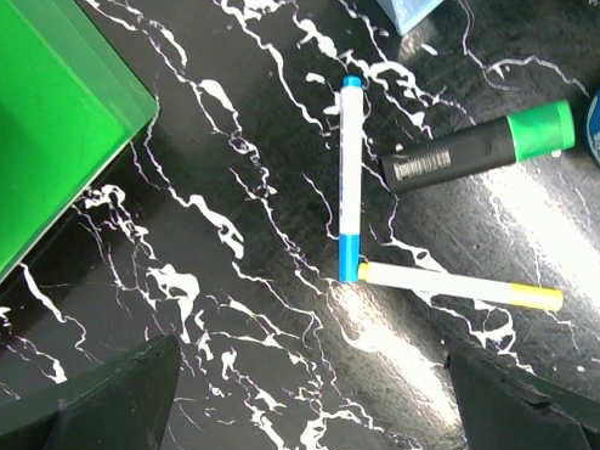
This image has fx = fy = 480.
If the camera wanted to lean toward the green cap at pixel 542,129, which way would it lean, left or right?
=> right
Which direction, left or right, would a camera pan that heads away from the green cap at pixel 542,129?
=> left
